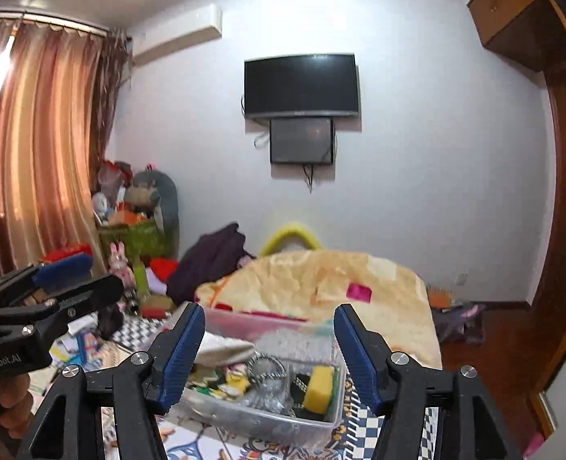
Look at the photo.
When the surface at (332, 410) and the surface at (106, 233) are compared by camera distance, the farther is the surface at (106, 233).
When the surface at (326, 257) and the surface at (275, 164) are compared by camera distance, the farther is the surface at (275, 164).
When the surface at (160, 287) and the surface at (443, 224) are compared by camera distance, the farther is the surface at (443, 224).
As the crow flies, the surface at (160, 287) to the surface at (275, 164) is 1.0 metres.
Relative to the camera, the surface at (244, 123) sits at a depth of 1.6 metres.
